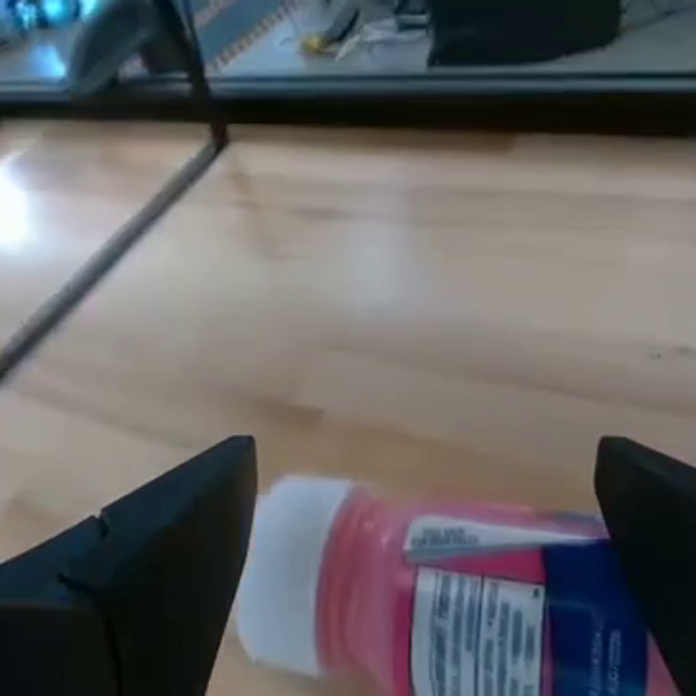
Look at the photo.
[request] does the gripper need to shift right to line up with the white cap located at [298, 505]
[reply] no
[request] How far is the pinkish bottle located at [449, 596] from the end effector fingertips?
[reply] 24 mm
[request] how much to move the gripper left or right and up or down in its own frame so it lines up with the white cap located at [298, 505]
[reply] 26 mm to the left / 21 mm down
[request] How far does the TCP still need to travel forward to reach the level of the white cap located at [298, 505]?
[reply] 16 mm
